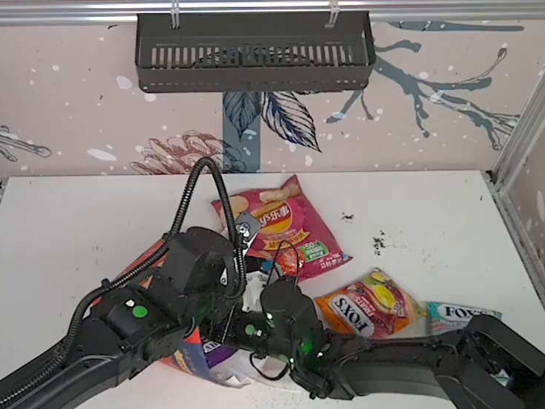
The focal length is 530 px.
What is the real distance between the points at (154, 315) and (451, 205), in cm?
87.5
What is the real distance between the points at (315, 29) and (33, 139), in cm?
65.5
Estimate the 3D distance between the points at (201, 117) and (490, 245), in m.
0.663
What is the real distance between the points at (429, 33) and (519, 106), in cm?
28.9
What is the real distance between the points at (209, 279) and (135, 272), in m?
0.084
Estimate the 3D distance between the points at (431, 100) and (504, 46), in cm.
16.3
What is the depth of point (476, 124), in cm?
116.9
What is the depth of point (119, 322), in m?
0.541
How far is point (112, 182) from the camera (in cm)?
125.1
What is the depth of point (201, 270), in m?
0.578
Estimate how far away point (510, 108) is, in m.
1.131
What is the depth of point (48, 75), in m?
1.072
